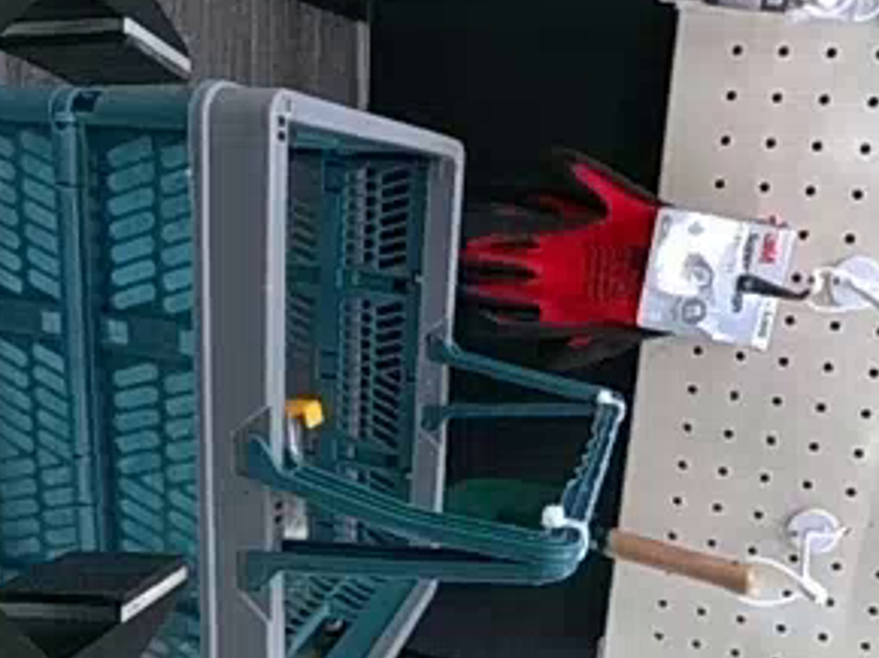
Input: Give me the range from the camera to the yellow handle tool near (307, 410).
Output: Around 432 mm.
